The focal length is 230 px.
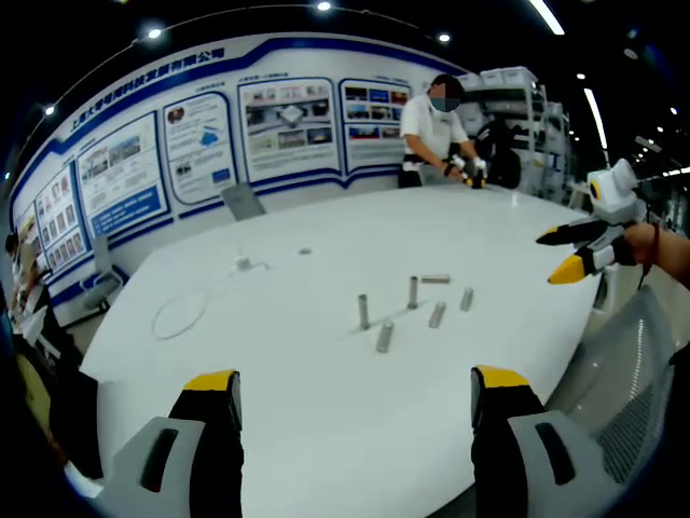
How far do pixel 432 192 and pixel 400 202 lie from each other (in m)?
0.339

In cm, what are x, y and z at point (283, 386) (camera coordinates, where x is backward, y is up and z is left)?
(-25.2, -15.5, 8.8)

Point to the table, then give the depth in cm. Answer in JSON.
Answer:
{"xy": [431, 221], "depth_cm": 75.7}

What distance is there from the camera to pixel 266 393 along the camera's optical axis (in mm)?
243

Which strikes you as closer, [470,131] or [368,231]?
[368,231]

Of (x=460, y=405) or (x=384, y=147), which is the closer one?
(x=460, y=405)

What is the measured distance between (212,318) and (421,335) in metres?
0.377

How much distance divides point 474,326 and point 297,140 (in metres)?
2.235

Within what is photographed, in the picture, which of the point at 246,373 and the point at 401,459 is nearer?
the point at 401,459

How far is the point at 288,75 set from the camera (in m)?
1.604

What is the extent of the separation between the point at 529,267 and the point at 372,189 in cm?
231.1

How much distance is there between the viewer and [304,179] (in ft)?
7.129

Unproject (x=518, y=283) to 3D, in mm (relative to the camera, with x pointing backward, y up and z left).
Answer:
(-390, -39, -350)

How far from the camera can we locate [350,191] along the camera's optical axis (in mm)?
2459

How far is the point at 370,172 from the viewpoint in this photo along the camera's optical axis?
8.053 feet

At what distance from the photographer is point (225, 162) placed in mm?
1747

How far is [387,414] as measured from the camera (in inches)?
8.31

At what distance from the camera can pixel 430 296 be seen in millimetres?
395
